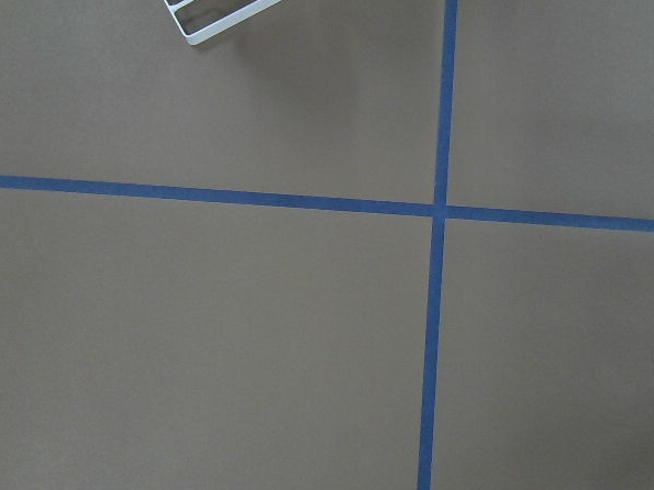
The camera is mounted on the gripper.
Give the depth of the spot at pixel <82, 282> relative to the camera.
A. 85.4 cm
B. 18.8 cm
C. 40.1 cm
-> C
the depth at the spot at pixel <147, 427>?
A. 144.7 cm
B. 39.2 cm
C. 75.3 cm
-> B
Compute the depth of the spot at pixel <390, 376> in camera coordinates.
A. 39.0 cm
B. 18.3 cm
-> A
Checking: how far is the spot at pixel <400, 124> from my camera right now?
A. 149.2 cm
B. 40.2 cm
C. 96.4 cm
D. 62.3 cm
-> B
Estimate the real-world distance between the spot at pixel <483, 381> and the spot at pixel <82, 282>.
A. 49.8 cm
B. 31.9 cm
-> B
